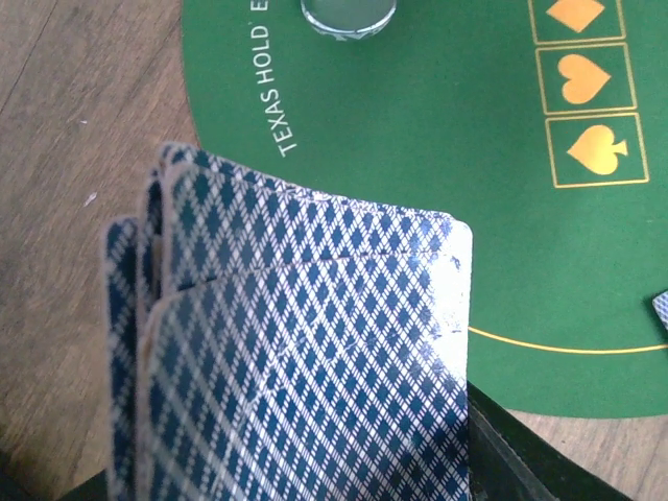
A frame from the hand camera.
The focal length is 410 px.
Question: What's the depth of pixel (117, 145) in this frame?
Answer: 24.6 cm.

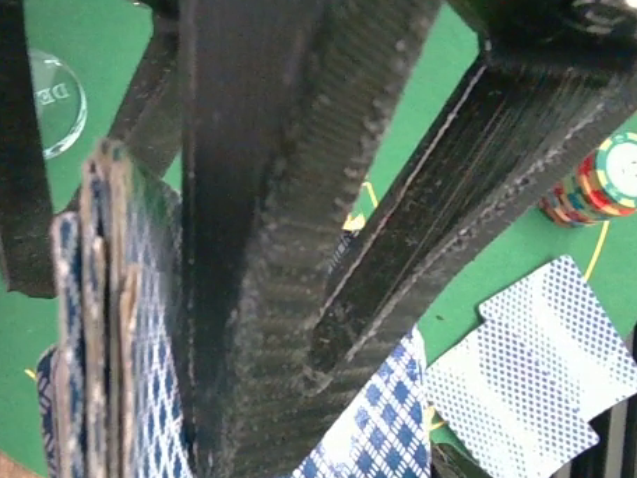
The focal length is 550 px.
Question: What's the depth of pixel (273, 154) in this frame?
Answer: 3.7 cm.

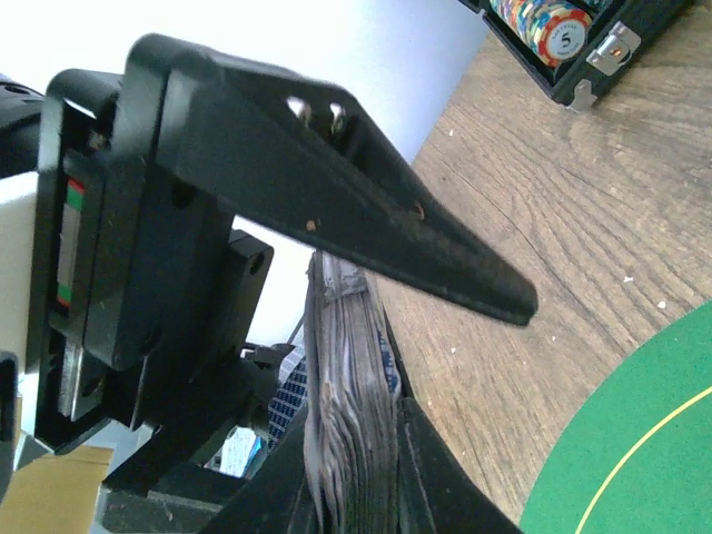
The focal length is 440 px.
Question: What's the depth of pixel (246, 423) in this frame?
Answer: 15.2 cm.

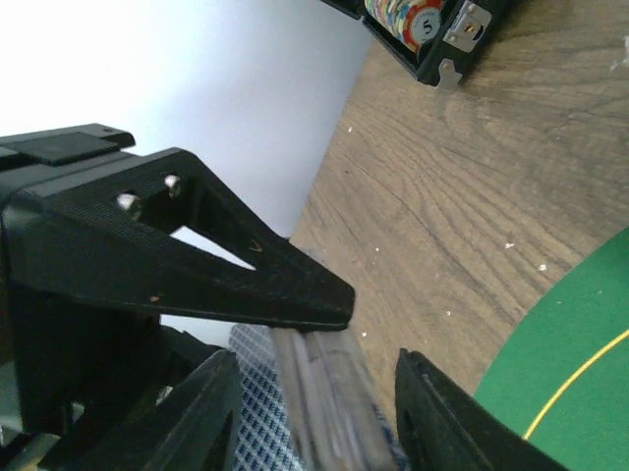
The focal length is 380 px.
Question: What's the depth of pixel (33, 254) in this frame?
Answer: 7.9 cm.

